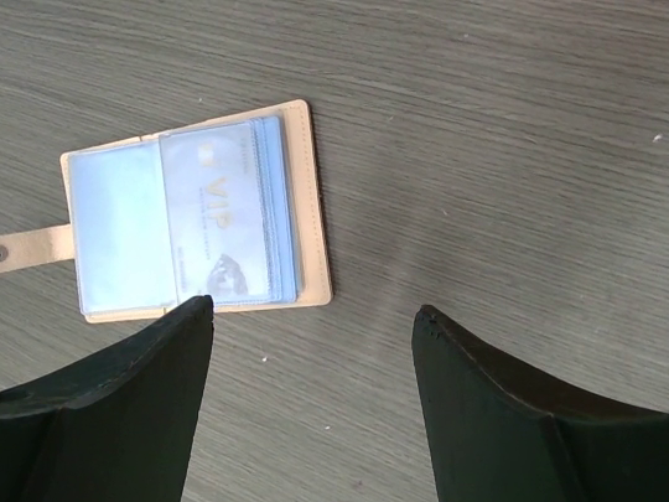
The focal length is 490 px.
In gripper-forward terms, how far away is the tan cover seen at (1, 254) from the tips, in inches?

4 inches

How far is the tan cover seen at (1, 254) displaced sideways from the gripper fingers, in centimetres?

18 centimetres left

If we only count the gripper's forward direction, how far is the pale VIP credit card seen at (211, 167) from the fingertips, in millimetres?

116 millimetres

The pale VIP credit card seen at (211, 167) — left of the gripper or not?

Yes

